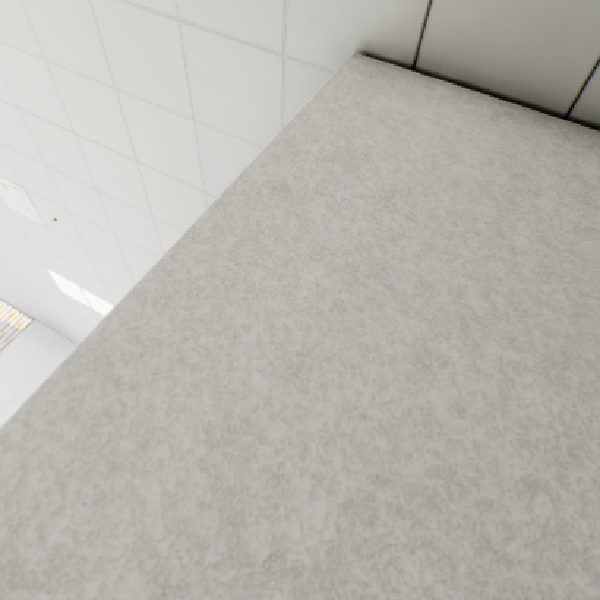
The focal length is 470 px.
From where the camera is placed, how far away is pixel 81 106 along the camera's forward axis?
102 inches

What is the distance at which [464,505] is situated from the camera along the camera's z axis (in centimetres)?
81

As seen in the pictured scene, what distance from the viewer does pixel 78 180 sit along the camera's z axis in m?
3.32

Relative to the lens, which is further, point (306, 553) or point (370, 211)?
point (370, 211)

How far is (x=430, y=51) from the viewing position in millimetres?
1419

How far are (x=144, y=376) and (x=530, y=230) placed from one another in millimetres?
945

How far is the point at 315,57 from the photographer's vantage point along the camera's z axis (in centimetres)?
163

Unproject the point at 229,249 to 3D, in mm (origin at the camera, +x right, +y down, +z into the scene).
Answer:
(-163, -121, 1062)

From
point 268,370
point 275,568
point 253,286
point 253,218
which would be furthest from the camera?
point 253,218

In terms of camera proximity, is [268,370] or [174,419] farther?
[268,370]

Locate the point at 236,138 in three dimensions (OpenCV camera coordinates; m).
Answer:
(-0.31, -0.79, 2.17)

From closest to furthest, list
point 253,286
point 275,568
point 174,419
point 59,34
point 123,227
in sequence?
point 275,568 < point 174,419 < point 253,286 < point 59,34 < point 123,227

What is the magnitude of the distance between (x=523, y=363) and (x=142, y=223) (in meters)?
2.93

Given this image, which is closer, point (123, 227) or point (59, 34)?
point (59, 34)

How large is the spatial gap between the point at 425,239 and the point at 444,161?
301 millimetres

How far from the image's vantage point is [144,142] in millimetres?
2567

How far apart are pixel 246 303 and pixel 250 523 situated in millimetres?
398

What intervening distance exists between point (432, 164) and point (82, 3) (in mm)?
1829

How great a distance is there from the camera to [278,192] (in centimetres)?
117

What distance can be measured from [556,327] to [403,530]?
53cm

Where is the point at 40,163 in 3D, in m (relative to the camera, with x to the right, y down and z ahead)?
(-1.96, -1.04, 3.41)

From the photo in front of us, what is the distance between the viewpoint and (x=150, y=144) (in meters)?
2.55

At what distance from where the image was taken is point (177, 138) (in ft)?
7.84
